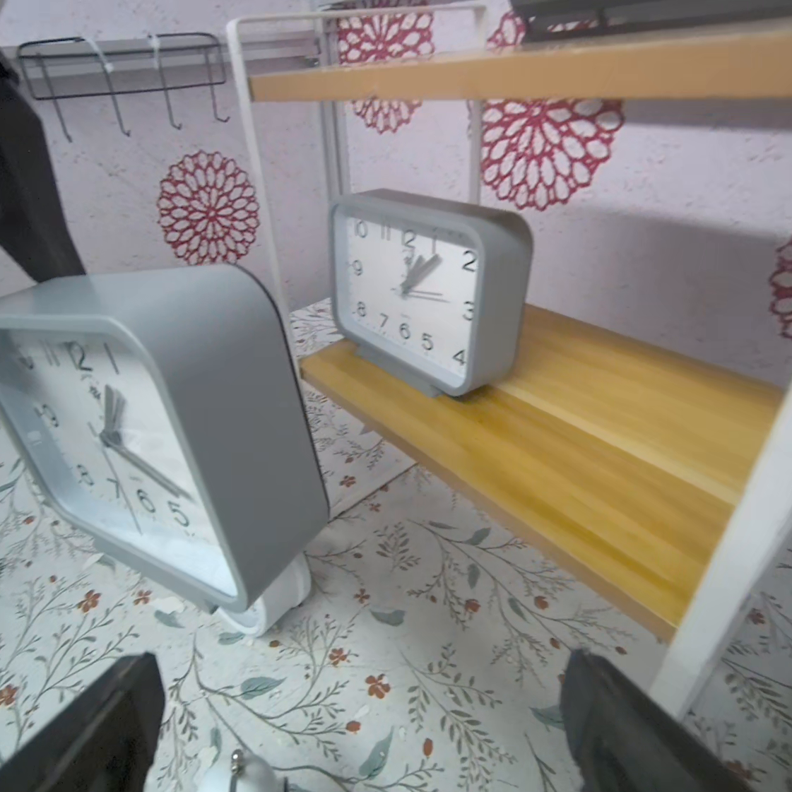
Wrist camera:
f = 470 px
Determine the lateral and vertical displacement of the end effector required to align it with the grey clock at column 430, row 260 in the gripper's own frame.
Right by 0.039 m, up by 0.038 m
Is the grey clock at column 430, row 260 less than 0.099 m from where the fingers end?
Nope
